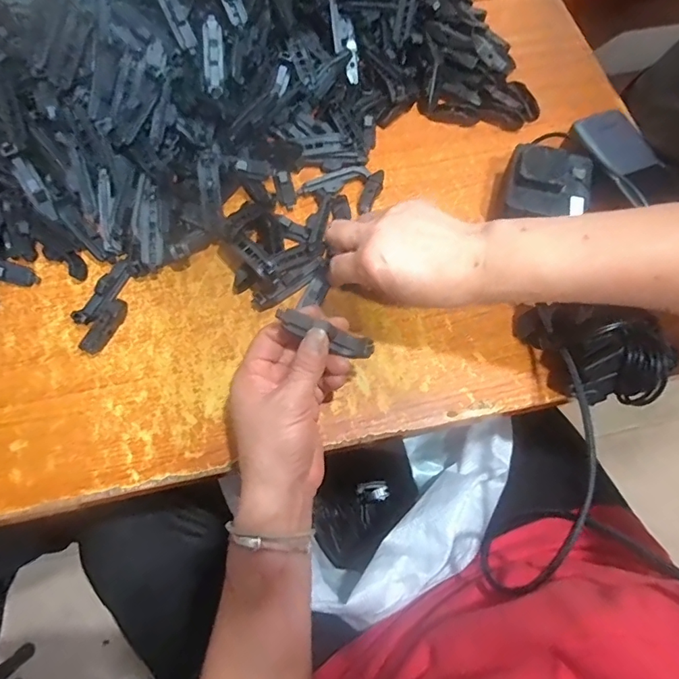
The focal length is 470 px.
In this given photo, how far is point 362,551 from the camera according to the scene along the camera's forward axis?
65.5 cm

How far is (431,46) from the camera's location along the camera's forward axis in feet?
1.71

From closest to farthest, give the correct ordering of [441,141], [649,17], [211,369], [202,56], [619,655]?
[619,655]
[211,369]
[202,56]
[441,141]
[649,17]

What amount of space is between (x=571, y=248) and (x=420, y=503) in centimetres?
29.1

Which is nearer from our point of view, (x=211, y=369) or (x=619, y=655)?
(x=619, y=655)

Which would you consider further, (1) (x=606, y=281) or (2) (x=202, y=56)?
(2) (x=202, y=56)

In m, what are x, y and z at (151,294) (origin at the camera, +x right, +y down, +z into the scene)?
(-0.173, -0.041, 0.435)

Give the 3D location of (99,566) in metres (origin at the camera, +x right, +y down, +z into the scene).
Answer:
(-0.236, 0.223, 0.465)

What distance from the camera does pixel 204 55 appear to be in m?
0.45

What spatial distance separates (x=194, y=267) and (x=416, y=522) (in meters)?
0.33

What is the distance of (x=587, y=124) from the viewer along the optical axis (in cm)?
45.1

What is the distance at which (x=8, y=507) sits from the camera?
14.41 inches

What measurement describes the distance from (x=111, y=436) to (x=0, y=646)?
30.72 inches

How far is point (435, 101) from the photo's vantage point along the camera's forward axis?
1.677ft

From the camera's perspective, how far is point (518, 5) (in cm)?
59.1

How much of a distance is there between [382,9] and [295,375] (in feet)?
1.39

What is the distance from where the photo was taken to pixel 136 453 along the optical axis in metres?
0.38

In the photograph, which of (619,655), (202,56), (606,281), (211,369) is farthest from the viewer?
(202,56)

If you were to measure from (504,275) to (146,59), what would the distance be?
376mm

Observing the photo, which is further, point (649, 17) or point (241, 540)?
point (649, 17)

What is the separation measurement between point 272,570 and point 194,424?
0.14m

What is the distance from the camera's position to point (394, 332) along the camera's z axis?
419mm

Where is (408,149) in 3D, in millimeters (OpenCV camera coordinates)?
(74, -202, 503)
